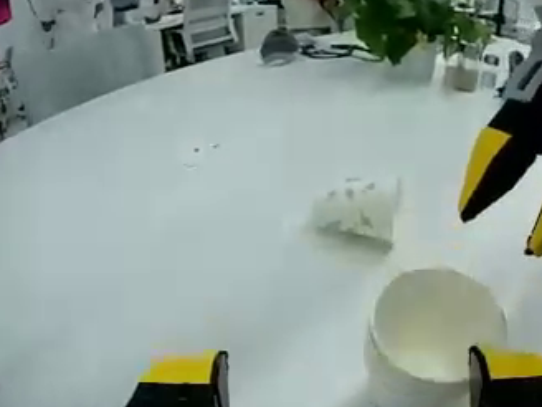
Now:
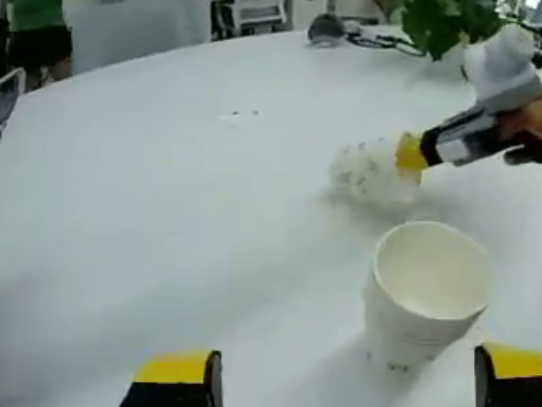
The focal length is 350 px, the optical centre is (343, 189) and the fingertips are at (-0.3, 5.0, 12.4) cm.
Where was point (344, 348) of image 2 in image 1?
[351, 396]
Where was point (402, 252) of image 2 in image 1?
[405, 301]
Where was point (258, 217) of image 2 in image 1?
[239, 262]
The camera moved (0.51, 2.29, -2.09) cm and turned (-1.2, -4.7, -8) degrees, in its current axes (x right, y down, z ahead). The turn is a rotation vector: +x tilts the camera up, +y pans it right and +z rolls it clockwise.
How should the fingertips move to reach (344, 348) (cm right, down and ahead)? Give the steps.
In image 1: (351, 396)
Lens distortion: too large to triangulate
Estimated depth: about 25.8 cm
Right of the camera: about 0.1 cm
Down from the camera: about 12.6 cm
From the fingertips = (right, down, depth) - fingertips = (0.1, 12.6, 25.8) - (-0.3, 5.0, 12.4) = (0.4, 7.6, 13.4) cm
Between the fingers? no
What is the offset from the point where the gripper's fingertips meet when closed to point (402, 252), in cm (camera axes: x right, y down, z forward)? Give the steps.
In image 1: (405, 301)
Lens distortion: small
With the camera's turn undone = (405, 301) rotated by (1.2, 4.7, 8) degrees = (419, 304)
Parallax in y = 304 - 252 = 52 px
Pixels from centre = 304 - 189 = 115 px
Depth = (focal length * move down - pixels from centre * move ahead) / parallax = (350 * 2.29 - 115 * (-2.09)) / 52 = (801.5 - (-240.35)) / 52 = 1041.85 / 52 = 20.0 cm
Right of the camera: about 3.5 cm
Down from the camera: about 3.7 cm
From the fingertips = (right, down, depth) - fingertips = (3.5, 3.7, 20.0) - (-0.3, 5.0, 12.4) = (3.8, -1.3, 7.6) cm
Between the fingers? no
